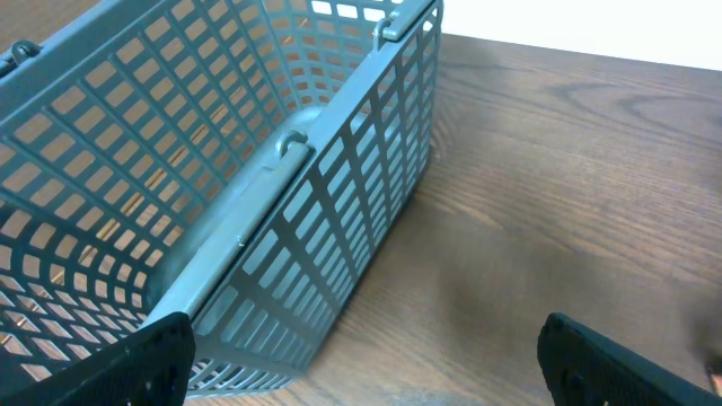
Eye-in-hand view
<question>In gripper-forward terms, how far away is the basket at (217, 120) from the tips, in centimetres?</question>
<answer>About 38.2 cm</answer>
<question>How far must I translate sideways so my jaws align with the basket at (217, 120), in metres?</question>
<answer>Left: 0.183 m</answer>
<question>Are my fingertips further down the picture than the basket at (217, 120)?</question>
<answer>Yes</answer>
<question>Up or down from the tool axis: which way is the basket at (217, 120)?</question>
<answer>Down</answer>
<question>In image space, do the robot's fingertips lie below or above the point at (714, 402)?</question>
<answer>Above</answer>
